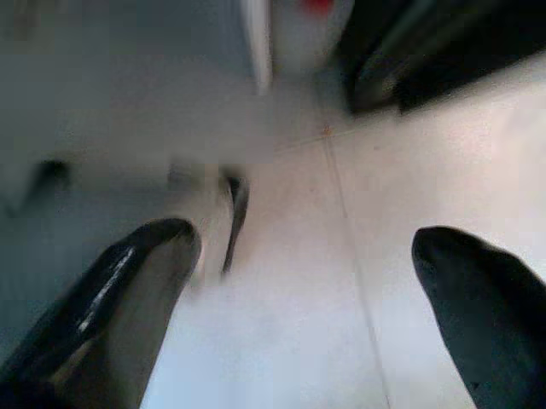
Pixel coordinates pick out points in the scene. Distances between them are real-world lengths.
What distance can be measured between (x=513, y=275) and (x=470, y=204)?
63.1 cm

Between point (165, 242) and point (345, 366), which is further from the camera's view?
point (345, 366)

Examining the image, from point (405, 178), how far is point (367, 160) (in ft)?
0.250

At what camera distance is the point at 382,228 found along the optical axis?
24.41 inches

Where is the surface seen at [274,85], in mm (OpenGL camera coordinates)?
(6, 202, -583)

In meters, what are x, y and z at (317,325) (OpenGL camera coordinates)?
(0.089, -0.228, -0.643)

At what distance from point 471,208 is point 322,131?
0.999 ft

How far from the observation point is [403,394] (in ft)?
2.160

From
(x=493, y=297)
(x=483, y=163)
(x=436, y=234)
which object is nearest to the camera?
(x=493, y=297)

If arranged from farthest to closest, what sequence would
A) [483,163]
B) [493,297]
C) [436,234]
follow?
[483,163] > [436,234] > [493,297]

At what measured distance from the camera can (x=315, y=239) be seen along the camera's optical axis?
2.046 feet

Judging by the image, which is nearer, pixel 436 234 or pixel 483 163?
pixel 436 234

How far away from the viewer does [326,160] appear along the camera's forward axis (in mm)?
605

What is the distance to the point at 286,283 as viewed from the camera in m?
0.632

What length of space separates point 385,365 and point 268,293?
0.869ft

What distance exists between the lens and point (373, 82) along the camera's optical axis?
478 mm

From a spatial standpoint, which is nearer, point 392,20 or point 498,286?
point 498,286

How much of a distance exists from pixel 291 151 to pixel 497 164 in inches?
14.63

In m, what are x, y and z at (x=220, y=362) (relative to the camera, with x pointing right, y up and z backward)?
(-0.095, -0.303, -0.656)

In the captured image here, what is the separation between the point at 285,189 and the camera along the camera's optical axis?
612 mm

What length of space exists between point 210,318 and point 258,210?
0.723 ft

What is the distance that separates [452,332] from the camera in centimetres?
8.5

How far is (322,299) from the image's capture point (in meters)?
0.634
